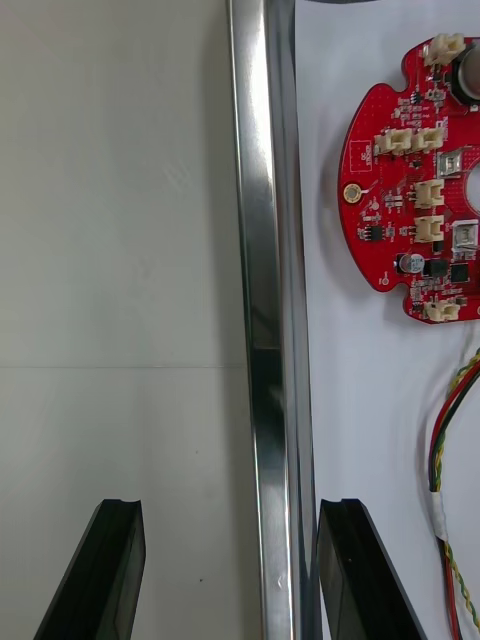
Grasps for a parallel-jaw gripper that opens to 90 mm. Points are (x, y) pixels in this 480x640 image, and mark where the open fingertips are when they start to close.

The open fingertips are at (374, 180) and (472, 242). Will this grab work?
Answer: Yes

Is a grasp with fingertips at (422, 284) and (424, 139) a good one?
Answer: No

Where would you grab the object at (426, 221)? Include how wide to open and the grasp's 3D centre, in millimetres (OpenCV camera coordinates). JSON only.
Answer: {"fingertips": [[386, 216], [464, 210]], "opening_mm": 28, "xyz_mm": [63, -34, 127]}

